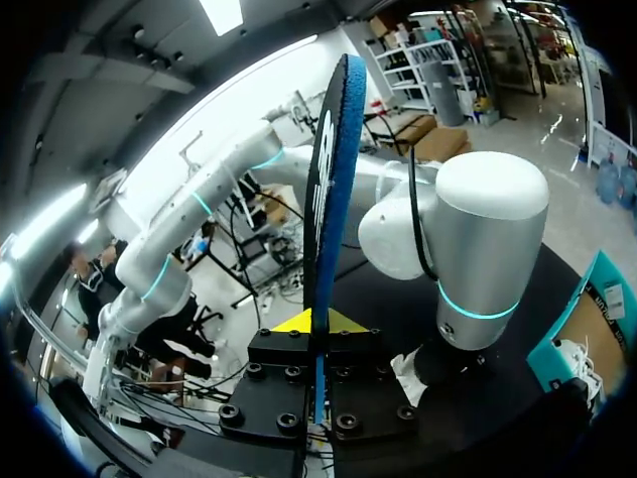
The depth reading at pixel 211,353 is 1.79 meters.
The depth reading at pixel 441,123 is 2.78 meters.
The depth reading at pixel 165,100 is 2.93 meters.
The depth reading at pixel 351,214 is 0.98 meters.
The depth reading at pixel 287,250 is 2.23 meters.
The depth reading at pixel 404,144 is 2.15 meters.
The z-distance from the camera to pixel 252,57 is 3.05 meters.
